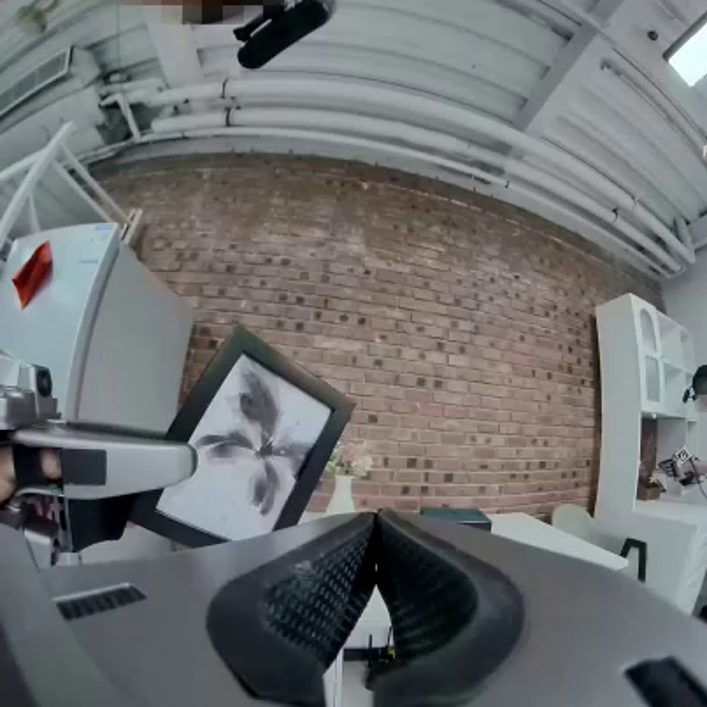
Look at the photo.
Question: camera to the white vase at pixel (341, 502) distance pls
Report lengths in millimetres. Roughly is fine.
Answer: 844

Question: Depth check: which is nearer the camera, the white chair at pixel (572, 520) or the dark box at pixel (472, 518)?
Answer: dark box

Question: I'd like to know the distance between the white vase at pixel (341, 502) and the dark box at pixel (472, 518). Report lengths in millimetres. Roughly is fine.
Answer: 487

